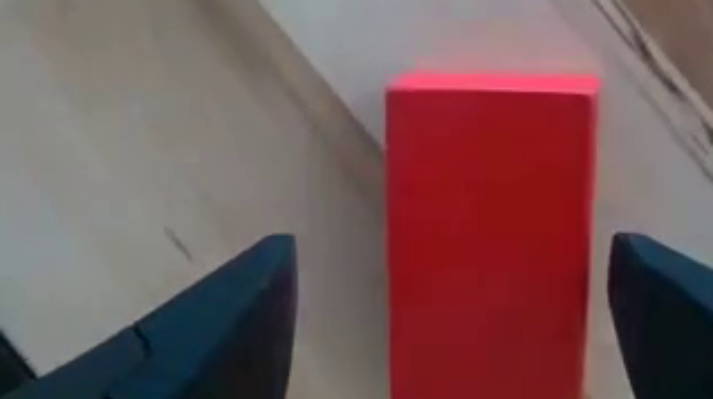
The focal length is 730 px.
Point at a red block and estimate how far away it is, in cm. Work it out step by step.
Location: (492, 133)
Edge pixels: (392, 269), (589, 276)
Span in pixels = √((589 - 392)² + (276 - 269)²) = 197 px
True span ≈ 2.9 cm
Distance from the camera = focal length × true span / span in pixels = 730 × 2.9 / 197 = 10.7 cm
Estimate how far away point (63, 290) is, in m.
0.15
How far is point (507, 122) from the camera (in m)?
0.10
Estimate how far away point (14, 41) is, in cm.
13.8
